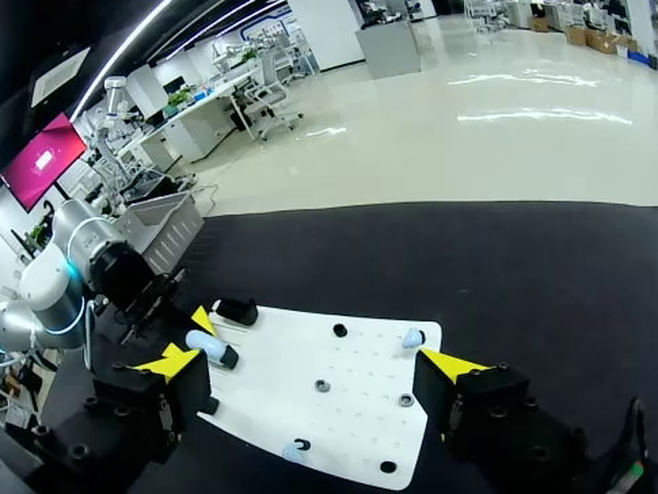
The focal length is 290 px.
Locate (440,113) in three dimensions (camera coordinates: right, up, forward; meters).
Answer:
(0.953, 1.142, 2.133)

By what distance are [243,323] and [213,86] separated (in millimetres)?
4814

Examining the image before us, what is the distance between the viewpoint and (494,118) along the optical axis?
1.798 m

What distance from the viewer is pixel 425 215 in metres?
0.361

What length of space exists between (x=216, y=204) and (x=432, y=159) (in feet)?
6.018

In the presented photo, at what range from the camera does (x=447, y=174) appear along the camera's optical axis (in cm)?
156.8

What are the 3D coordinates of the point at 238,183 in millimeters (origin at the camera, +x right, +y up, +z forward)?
(-845, 594, 2550)

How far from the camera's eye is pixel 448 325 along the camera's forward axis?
0.253 metres

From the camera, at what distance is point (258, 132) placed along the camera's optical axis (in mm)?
3278

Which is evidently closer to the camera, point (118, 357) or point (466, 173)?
point (118, 357)

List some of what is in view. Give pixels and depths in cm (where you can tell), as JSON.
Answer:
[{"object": "case", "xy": [209, 348]}, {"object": "board", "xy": [349, 398], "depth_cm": 23.5}]

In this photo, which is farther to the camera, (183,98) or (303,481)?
(183,98)

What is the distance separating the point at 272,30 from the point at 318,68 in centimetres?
143.1

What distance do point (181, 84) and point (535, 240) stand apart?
663.2 cm

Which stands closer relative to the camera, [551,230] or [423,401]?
[423,401]

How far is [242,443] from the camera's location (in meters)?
0.232

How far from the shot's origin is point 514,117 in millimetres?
1729

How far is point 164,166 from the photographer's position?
3.843 meters
